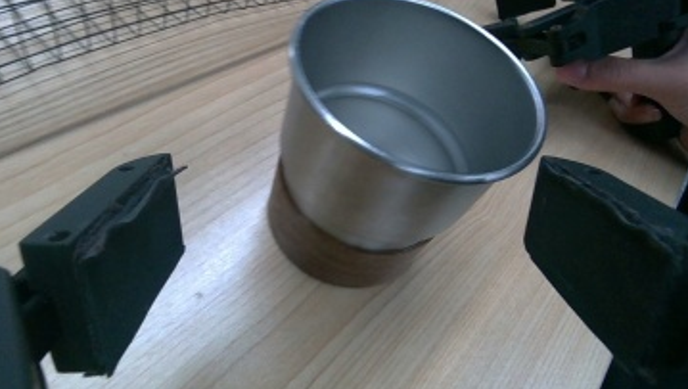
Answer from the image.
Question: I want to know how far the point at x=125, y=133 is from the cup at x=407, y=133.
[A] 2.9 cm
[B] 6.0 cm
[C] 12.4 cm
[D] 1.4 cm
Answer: C

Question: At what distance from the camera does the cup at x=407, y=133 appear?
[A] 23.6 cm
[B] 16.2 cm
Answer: B

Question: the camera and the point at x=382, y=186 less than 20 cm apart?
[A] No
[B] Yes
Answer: B

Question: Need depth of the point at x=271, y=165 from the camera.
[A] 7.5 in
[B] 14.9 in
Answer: A

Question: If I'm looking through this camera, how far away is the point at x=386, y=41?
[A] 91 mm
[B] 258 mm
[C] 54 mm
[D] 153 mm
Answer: D

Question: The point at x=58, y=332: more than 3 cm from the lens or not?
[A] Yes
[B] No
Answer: A

